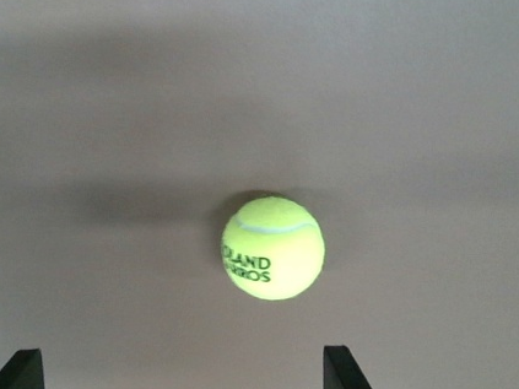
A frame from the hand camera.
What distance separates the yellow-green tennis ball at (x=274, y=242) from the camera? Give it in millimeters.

About 295 millimeters

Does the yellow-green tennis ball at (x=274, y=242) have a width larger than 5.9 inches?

No

